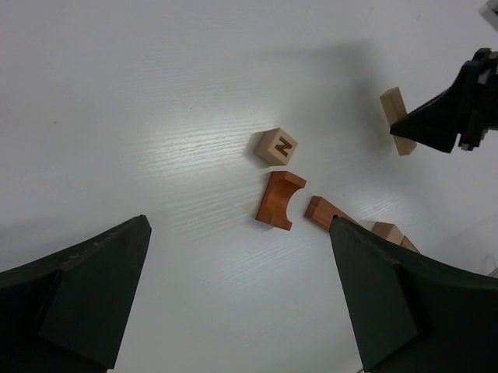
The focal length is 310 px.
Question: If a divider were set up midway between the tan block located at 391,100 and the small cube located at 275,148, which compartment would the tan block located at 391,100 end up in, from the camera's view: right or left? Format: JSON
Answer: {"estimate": "right"}

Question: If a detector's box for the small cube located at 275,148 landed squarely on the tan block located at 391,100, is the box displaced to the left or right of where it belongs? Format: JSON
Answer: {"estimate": "right"}

